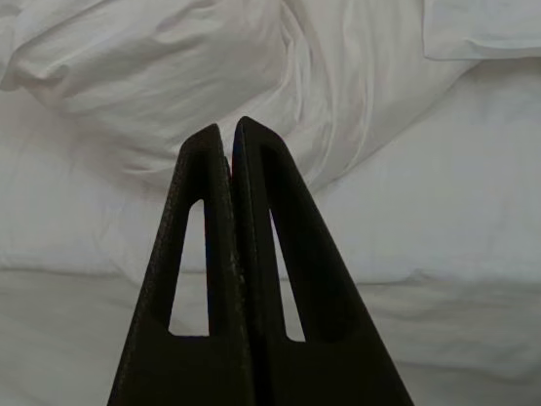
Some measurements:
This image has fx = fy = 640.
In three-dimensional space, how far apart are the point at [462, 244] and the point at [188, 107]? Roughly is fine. 21 cm
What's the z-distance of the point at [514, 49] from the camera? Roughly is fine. 50 cm
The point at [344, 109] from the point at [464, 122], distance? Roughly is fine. 12 cm
